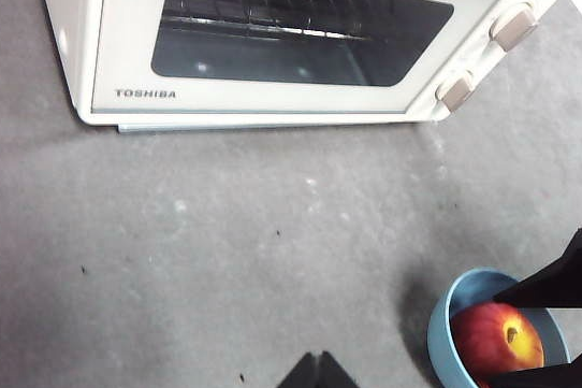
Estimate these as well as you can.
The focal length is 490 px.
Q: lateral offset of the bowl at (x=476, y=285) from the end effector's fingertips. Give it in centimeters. Around 13.1 cm to the right.
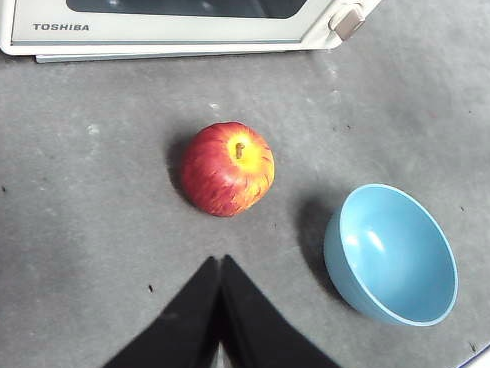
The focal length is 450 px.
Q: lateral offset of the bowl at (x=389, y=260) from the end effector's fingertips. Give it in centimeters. Around 15.8 cm to the right.
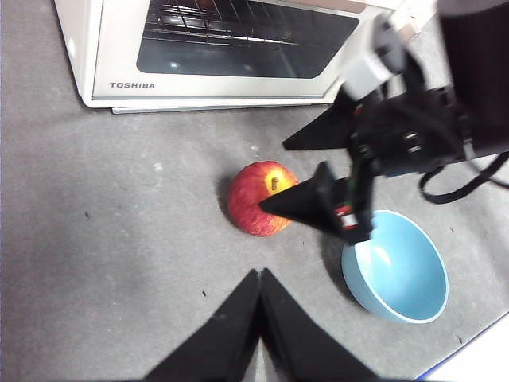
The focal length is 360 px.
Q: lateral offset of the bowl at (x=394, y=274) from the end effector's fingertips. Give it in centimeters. Around 15.7 cm to the right.
